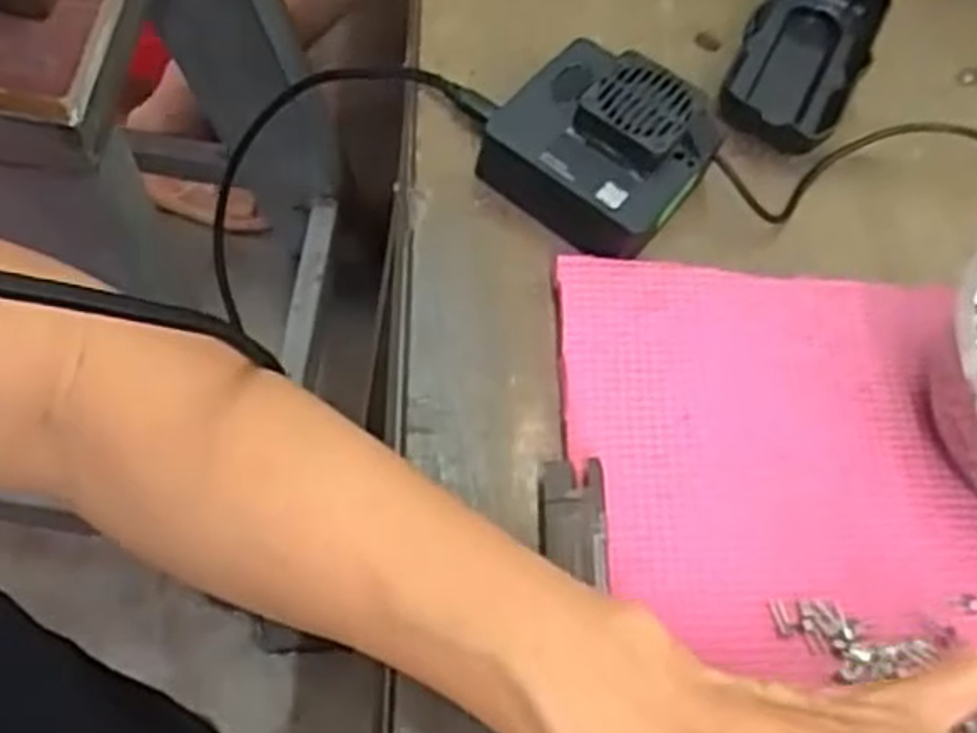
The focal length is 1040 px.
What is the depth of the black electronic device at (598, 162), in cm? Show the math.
Endpoints: (518, 88), (680, 206)
Physical size: about 8.2 cm
Size in pixels = sqrt((680 - 518)^2 + (206 - 88)^2) = 200 px
Depth = focal length * physical size / size in pixels = 1040 * 8.2 / 200 = 42.6 cm
